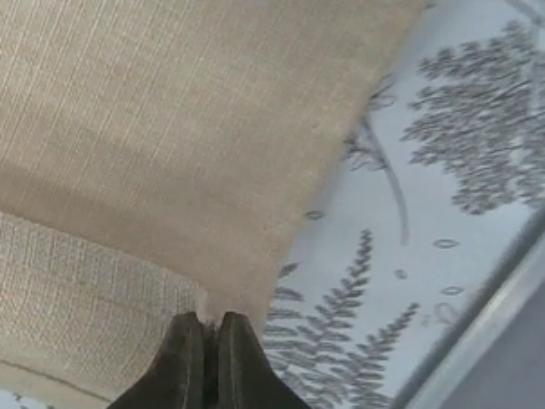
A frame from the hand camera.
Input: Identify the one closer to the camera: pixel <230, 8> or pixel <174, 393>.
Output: pixel <174, 393>
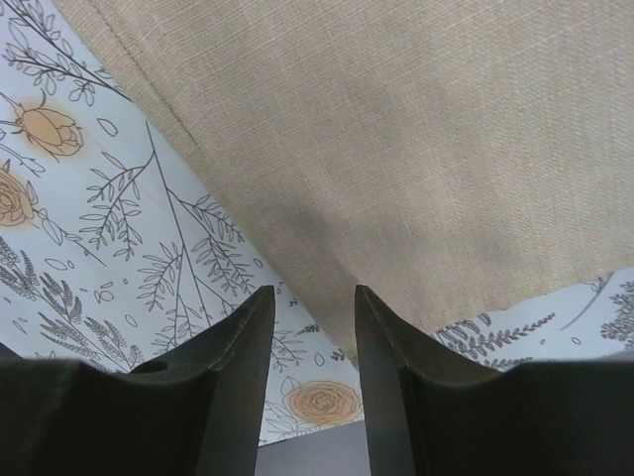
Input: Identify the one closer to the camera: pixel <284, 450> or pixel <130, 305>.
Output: pixel <130, 305>
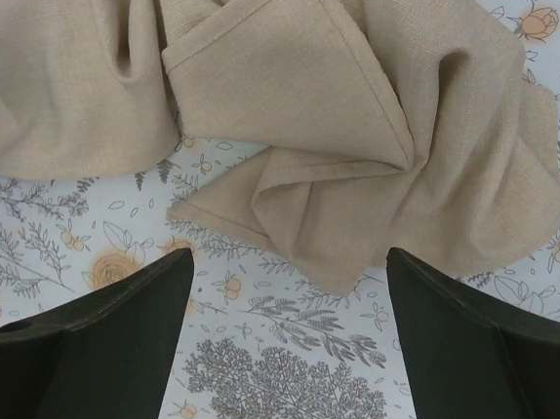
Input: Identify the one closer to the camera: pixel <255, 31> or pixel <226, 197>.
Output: pixel <255, 31>
